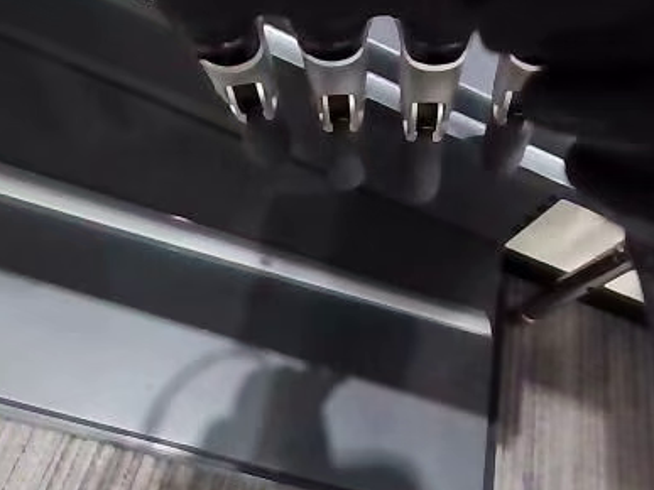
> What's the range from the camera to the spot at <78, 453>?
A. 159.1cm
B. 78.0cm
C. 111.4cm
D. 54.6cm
D
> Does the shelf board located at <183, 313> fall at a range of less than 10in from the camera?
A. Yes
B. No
B
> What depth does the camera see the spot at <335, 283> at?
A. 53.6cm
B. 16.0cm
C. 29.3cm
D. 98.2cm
A
